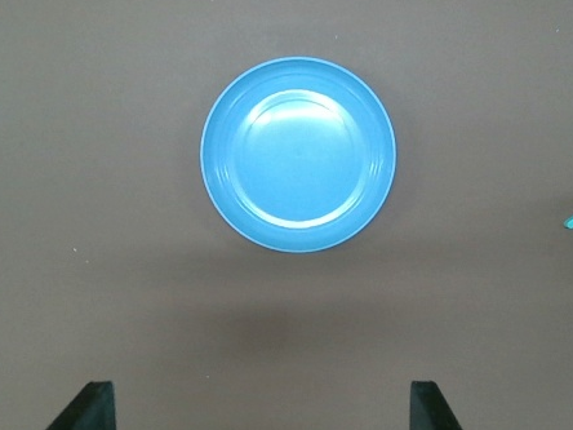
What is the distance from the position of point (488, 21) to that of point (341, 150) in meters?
0.203

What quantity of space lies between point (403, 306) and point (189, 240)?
0.805ft

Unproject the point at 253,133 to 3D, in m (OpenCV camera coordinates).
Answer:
(-0.034, -0.084, 0.518)

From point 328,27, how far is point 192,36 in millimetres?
140

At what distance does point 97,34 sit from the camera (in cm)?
51.3

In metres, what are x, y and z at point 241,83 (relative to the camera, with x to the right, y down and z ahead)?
(-0.045, -0.133, 0.502)

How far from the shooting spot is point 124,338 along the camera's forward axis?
0.560m

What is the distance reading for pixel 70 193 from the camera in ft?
1.763

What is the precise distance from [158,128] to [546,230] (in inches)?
17.02

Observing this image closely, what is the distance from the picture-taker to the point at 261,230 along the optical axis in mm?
525

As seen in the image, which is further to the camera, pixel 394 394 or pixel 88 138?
pixel 394 394

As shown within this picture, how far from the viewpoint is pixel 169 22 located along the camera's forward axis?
510 millimetres

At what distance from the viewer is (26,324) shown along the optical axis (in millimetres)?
559

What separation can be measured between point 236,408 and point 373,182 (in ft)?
0.974

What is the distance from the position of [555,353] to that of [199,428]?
0.412m

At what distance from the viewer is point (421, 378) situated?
0.563 meters

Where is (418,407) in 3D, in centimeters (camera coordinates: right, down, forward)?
(3.7, 5.4, 14.0)

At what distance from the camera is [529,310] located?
55.1 cm

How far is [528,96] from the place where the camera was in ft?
1.697

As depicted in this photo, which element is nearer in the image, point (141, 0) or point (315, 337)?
point (141, 0)
